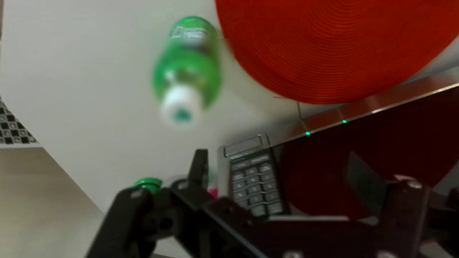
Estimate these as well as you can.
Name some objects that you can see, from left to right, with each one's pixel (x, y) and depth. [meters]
green bottle: [186, 79], 0.237 m
red round placemat: [316, 51], 0.395 m

